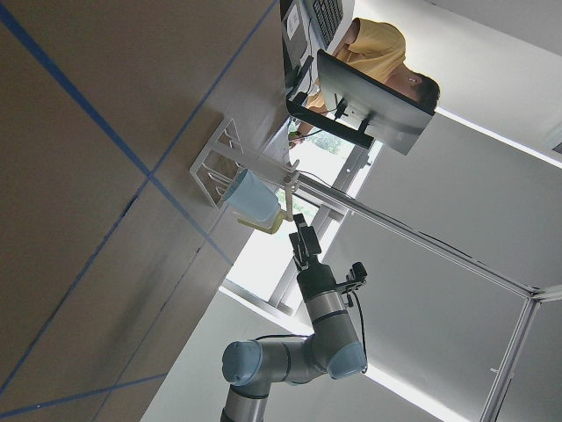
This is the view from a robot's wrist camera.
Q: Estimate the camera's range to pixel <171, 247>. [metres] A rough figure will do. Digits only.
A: 0.8
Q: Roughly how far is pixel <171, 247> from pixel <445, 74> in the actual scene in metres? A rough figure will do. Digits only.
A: 2.2
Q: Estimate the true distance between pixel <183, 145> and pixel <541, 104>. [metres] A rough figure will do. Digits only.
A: 2.3
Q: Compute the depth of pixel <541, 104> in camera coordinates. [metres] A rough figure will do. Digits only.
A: 2.3
